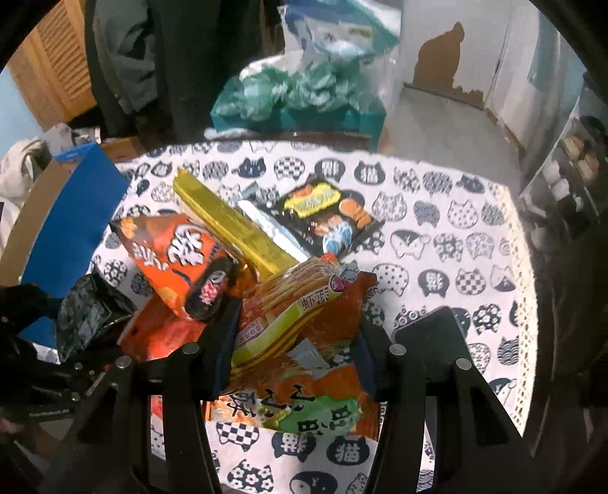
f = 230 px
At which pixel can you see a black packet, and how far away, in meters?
(326, 216), 0.22 m
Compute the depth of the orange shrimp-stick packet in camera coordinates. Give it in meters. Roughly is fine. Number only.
0.09
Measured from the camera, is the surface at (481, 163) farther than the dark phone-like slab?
Yep
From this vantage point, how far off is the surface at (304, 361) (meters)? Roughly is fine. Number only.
0.10
